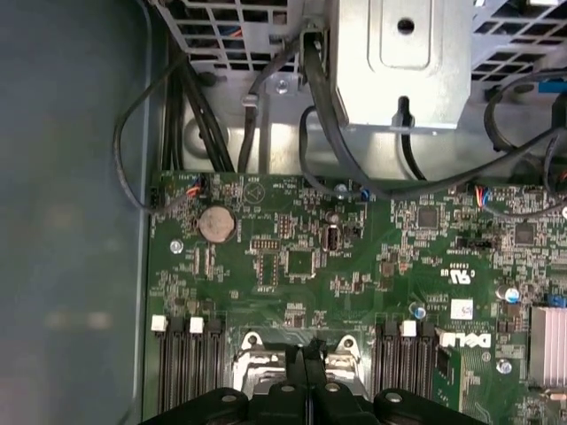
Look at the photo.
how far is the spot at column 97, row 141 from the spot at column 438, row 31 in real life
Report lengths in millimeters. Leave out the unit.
141

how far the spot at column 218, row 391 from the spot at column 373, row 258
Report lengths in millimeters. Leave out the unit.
128

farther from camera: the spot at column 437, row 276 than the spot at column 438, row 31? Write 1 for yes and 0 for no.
1

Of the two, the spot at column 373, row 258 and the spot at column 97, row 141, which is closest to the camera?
spot at column 97, row 141

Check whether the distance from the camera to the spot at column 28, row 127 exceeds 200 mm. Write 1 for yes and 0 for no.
0

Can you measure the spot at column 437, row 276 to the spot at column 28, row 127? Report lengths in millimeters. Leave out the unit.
207

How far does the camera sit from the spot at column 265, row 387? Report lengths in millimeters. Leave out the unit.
110

